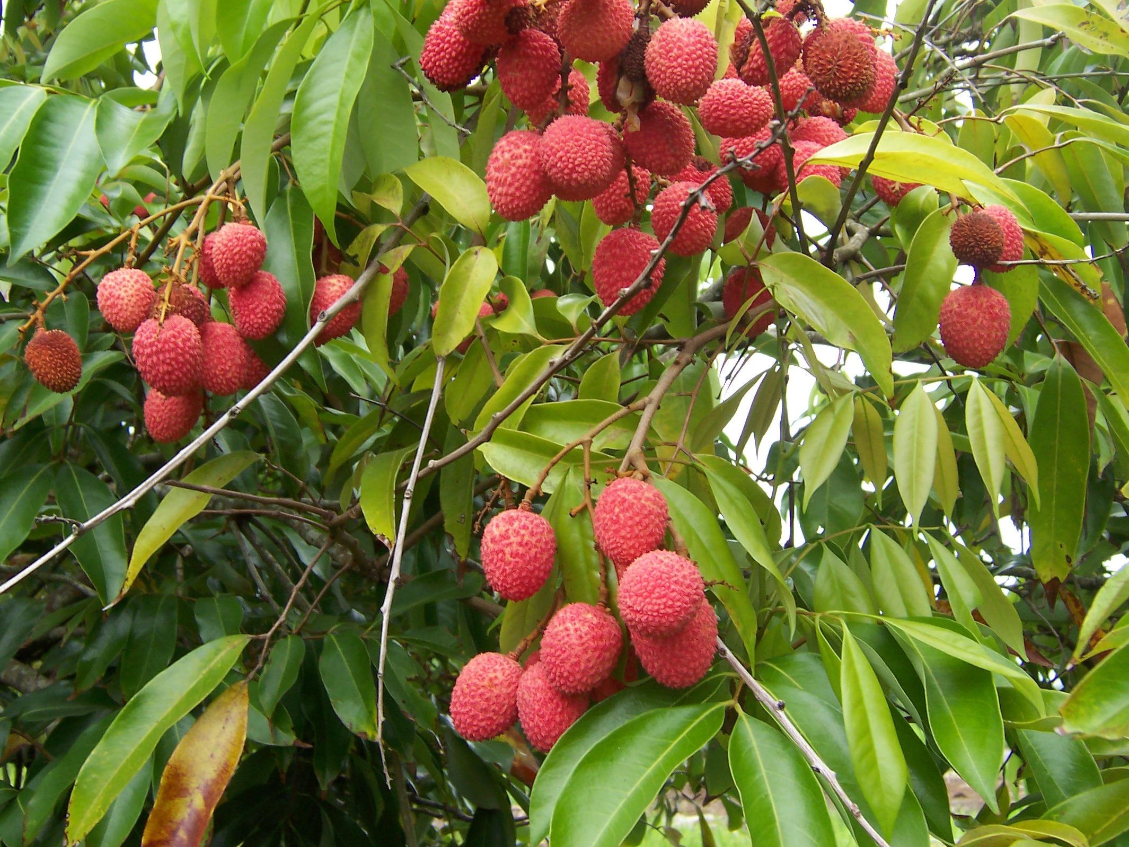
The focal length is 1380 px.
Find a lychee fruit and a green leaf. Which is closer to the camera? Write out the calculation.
Lychee fruit: pixel (545, 708), depth ≈ 52.6 cm
Green leaf: pixel (1059, 471), depth ≈ 65.0 cm
Depths: 52.6 < 65.0
Answer: lychee fruit
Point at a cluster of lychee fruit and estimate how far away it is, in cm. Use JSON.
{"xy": [586, 628], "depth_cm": 51.1}
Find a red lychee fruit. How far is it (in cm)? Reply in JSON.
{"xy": [629, 521], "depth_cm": 50.9}
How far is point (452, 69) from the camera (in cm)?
58.3
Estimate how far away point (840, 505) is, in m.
0.710
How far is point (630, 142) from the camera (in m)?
0.584
